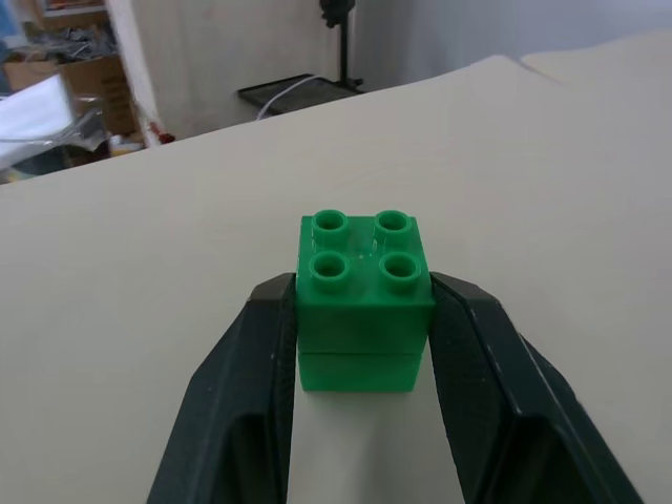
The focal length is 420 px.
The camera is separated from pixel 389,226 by 0.106 meters.
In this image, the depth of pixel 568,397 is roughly 0.062 meters.
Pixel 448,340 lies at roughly 0.082 meters from the camera.
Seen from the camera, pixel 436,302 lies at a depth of 0.089 meters.
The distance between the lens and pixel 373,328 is 0.095 meters.
